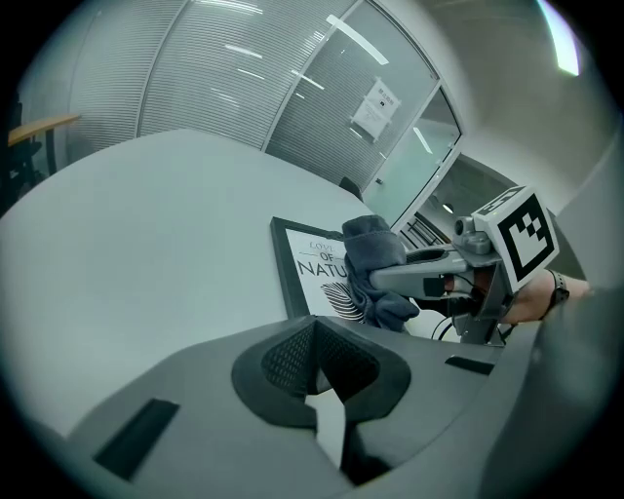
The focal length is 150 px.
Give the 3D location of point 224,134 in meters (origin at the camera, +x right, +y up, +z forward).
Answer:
(-0.667, 0.836, 0.836)

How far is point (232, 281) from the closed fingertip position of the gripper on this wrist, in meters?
0.084

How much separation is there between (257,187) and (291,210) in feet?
0.299

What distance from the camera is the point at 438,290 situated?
106 millimetres

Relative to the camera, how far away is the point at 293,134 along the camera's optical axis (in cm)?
100.9

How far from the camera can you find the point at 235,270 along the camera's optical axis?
0.128 metres

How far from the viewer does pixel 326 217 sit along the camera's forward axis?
34.2cm

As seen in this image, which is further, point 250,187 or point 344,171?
point 344,171

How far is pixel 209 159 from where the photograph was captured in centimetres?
28.6

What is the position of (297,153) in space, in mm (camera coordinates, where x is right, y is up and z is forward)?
(-141, 801, 1129)

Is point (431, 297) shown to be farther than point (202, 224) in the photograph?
No

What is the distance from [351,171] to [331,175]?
8.93 inches

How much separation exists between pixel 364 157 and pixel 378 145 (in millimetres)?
202

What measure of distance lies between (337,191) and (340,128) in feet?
2.690

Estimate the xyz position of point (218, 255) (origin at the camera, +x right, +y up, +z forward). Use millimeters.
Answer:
(-93, -9, 129)

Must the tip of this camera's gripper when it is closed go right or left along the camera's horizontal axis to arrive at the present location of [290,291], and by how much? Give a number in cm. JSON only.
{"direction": "left", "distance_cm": 3.0}

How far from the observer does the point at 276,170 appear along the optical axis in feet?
1.531

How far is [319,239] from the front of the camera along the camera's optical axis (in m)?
0.229

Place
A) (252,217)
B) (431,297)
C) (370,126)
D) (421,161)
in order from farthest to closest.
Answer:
(421,161)
(370,126)
(252,217)
(431,297)

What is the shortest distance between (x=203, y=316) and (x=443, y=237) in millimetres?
3963

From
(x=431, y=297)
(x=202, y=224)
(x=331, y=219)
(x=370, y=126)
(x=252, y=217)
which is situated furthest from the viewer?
(x=370, y=126)

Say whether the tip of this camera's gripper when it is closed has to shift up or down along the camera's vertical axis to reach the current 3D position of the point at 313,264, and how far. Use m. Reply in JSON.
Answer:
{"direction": "up", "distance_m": 0.032}

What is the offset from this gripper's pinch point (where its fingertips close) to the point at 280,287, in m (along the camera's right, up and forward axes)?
(-0.041, 0.013, 0.029)

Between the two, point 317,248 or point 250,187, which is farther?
point 250,187

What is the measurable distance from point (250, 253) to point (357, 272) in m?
0.123

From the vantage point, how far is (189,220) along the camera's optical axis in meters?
0.138

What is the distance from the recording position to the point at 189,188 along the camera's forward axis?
0.577ft
